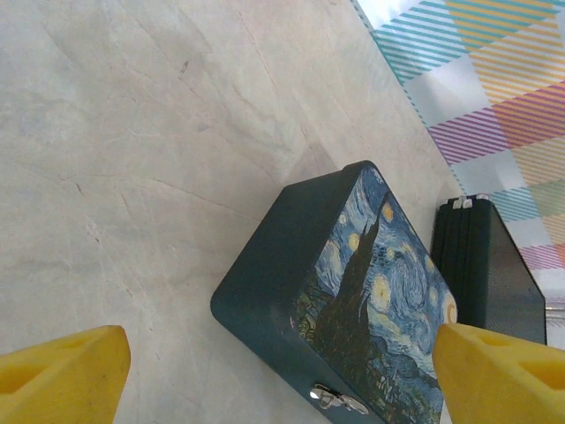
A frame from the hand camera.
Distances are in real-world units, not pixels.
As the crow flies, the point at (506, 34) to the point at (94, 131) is 0.454 meters.
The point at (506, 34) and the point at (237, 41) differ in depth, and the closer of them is the point at (237, 41).
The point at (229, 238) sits 0.234 meters from the camera.
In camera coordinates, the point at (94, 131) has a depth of 0.184 meters.
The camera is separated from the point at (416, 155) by 0.464 meters.
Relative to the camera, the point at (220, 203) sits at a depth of 0.233 meters.
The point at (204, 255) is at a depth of 0.219 meters.
